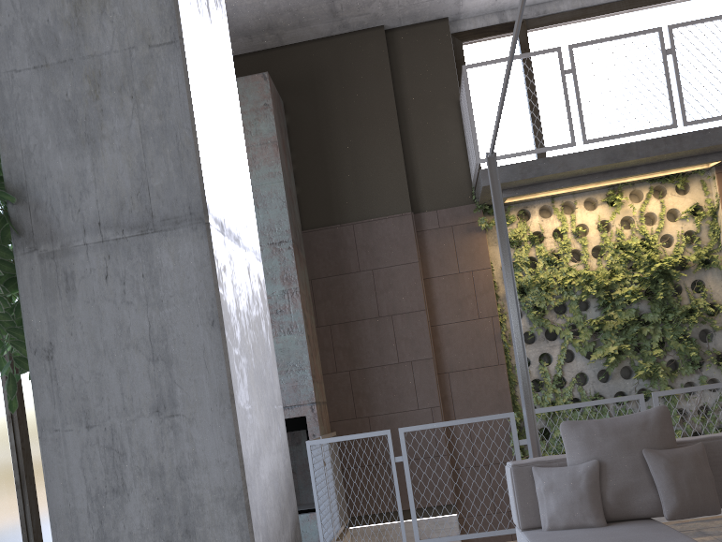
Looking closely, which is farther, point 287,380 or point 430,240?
point 430,240

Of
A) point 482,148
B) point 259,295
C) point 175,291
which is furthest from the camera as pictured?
point 482,148

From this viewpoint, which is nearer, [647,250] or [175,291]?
[175,291]

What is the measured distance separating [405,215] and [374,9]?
2.05 metres

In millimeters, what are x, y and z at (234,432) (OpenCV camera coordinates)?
(-242, 308, 1540)

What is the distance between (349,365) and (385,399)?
1.67 feet

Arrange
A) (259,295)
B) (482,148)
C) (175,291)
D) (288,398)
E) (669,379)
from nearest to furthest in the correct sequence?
1. (175,291)
2. (259,295)
3. (288,398)
4. (669,379)
5. (482,148)

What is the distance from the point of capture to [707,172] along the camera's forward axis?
874cm

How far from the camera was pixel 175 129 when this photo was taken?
164cm

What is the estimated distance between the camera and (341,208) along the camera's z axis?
8771 mm

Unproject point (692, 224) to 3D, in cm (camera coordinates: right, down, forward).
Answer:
(336, -45, 867)

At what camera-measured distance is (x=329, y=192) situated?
8.81 metres

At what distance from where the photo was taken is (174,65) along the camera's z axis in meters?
1.66

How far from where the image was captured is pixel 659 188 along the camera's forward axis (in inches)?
349

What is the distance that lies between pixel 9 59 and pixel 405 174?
7183mm

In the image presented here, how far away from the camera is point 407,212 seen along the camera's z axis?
8701mm

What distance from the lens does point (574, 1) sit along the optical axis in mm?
9131

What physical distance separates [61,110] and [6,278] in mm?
404

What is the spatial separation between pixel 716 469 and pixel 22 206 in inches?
149

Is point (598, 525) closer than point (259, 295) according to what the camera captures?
No

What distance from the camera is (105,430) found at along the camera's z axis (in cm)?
156

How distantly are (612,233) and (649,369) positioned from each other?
1455mm

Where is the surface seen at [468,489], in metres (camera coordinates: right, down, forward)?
(1.12, 2.24, 8.31)
